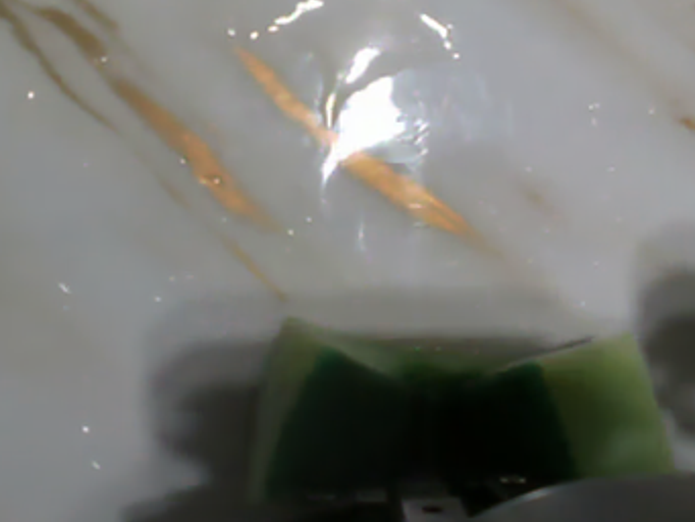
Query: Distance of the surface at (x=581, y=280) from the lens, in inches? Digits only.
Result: 9
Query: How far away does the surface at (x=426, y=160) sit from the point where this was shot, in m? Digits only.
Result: 0.22
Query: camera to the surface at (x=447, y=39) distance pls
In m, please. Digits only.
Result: 0.22
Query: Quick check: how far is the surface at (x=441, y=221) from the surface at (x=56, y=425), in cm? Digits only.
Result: 10
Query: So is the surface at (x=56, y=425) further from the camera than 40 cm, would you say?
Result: nope
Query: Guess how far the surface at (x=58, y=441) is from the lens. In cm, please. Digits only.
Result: 22
